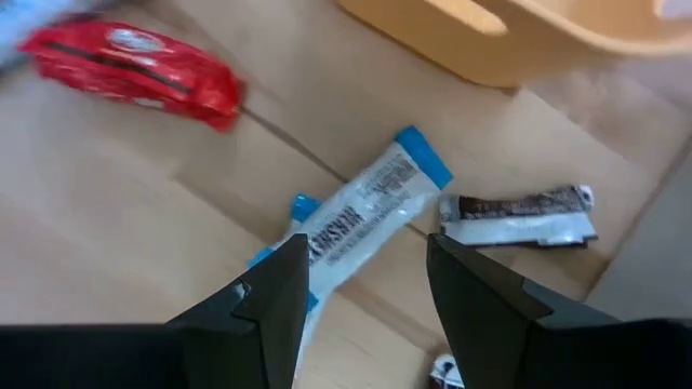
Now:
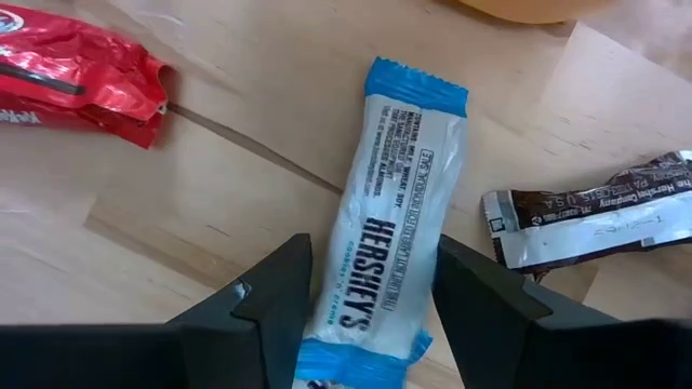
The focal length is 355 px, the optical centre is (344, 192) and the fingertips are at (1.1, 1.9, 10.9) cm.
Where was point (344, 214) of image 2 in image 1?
[338, 196]
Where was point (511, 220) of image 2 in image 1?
[455, 215]
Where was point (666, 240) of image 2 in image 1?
[555, 242]
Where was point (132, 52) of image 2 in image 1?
[223, 71]
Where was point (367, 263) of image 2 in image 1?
[334, 230]
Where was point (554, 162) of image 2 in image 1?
[491, 179]
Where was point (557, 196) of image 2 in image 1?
[486, 202]
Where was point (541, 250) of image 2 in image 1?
[470, 236]
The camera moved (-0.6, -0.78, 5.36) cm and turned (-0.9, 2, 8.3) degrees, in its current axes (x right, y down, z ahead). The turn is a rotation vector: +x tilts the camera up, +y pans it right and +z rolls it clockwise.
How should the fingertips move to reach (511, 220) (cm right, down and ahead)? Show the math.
In image 1: (455, 215)
Lens distortion: small
Without the rotation = (455, 215) rotated by (0.9, -2, -8.3) degrees = (443, 194)
Shift in x = 443 - 511 = -68 px
Pixels from centre = 443 - 344 = 99 px
Depth = (focal length · move right - pixels from centre · move ahead) / shift = (355 · (-0.6) - 99 · 5.36) / (-68) = (-213 - 530.64) / (-68) = -743.64 / (-68) = 10.9 cm
Right of the camera = (x - centre x) · depth / focal length = (511 - 344) · 10.9 / 355 = 5.1 cm
Down from the camera = (y - centre y) · depth / focal length = (220 - 192) · 10.9 / 355 = 0.9 cm
From the fingertips = (right, down, depth) - fingertips = (5.1, 0.9, 10.9) - (1.1, 1.9, 10.9) = (4.0, -1.0, 0.0) cm
Between the fingers? maybe
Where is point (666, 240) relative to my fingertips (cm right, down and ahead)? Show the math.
In image 1: (555, 242)
Lens distortion: small
Without the rotation = (555, 242) rotated by (0.9, -2, -8.3) degrees = (543, 206)
Shift in x = 543 - 666 = -123 px
Pixels from centre = 543 - 344 = 199 px
Depth = (focal length · move right - pixels from centre · move ahead) / shift = (355 · (-0.6) - 199 · 5.36) / (-123) = (-213 - 1066.64) / (-123) = -1279.64 / (-123) = 10.4 cm
Right of the camera ≈ 9.6 cm
Down from the camera ≈ 1.4 cm
From the fingertips = (right, down, depth) - fingertips = (9.6, 1.4, 10.4) - (1.1, 1.9, 10.9) = (8.5, -0.5, -0.5) cm
Between the fingers? no
